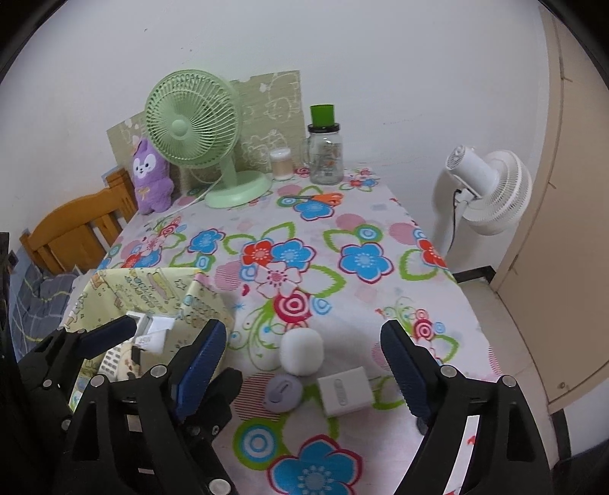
What would you say the width of the white rounded case is?
(1) 91 millimeters (2) 46 millimeters
2
Please give distance of the lilac disc seen at (x=284, y=392) from the white square charger seen at (x=345, y=391).
(1) 28 millimeters (2) 61 millimeters
2
What's the as-the-crow-flies distance from the floral worktop seen at (x=365, y=293) to the white rounded case seen at (x=302, y=351)?
(1) 34 millimeters (2) 63 millimeters (3) 117 millimeters
3
